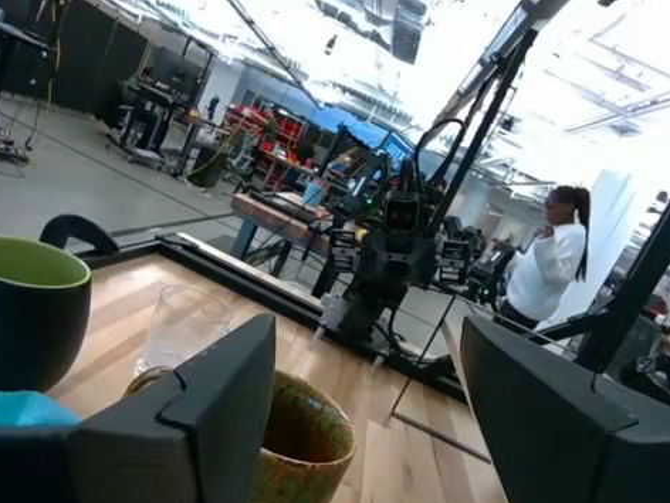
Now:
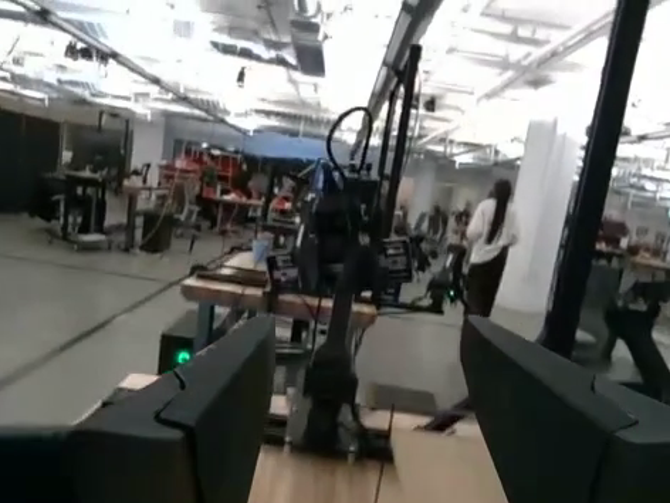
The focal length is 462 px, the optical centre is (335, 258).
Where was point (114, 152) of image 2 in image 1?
[191, 78]
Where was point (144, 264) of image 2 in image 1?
[187, 193]
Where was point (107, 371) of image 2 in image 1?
hidden
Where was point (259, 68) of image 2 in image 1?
[350, 40]
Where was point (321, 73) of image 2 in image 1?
[411, 60]
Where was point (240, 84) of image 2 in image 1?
[328, 51]
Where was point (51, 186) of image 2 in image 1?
[123, 95]
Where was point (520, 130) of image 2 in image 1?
[589, 176]
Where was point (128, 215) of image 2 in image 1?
[185, 144]
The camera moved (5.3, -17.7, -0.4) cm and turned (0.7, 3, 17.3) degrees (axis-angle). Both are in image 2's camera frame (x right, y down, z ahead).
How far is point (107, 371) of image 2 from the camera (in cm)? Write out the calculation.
Match in image 1: hidden, so can't triangulate
Depth: about 286.7 cm
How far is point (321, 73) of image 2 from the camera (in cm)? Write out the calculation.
Match in image 1: (411, 60)
Lens distortion: small
With the camera's turn undone = (411, 60) rotated by (-0.7, -3, -17.3) degrees = (326, 57)
Disparity in y = 57 - 73 = -16 px
Pixels from centre = 57 - 258 = -201 px
Depth = (focal length * move down - pixels from centre * move ahead) / disparity = (462 * (-17.7) - (-201) * (-0.4)) / (-16) = (-8177.4 - 80.4) / (-16) = -8257.8 / (-16) = 516.1 cm
